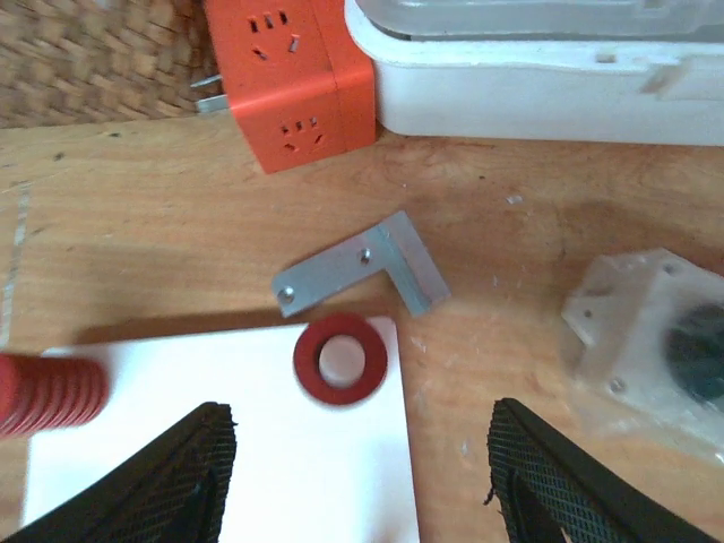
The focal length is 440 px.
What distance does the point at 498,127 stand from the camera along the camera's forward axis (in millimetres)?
208

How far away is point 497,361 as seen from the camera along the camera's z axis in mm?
199

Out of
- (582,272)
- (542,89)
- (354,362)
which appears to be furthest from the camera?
(582,272)

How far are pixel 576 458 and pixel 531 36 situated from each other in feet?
0.472

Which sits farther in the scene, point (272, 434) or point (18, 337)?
point (18, 337)

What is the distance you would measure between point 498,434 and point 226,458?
2.22 inches

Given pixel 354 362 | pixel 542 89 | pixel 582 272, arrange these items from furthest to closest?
pixel 582 272, pixel 542 89, pixel 354 362

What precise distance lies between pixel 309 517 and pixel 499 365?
0.337ft

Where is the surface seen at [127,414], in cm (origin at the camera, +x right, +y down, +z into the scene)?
(-9.8, 6.2, 18.5)

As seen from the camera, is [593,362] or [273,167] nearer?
[593,362]

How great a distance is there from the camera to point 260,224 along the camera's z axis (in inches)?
8.66

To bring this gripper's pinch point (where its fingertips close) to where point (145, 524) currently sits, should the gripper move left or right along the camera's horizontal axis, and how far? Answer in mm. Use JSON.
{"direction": "left", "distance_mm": 30}

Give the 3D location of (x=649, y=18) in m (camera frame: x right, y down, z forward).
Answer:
(0.097, -0.083, 0.144)

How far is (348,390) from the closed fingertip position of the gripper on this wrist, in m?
0.039

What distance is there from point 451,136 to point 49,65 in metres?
0.185

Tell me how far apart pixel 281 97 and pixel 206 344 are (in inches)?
4.23

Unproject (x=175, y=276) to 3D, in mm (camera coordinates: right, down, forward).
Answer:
(-90, 4, 216)

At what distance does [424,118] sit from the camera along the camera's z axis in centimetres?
20.5

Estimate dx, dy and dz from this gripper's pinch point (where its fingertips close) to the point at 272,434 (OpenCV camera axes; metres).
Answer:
(-0.037, 0.035, 0.085)

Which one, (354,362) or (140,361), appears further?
(140,361)

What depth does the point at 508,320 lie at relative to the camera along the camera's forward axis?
0.203 m

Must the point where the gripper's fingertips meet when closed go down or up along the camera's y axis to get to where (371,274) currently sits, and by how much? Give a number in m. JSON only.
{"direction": "up", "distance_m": 0.031}

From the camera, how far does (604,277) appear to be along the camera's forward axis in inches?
7.21

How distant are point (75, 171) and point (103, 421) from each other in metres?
0.133

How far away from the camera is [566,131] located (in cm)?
21.0

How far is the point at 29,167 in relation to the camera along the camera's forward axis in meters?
0.234

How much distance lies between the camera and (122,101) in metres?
0.206
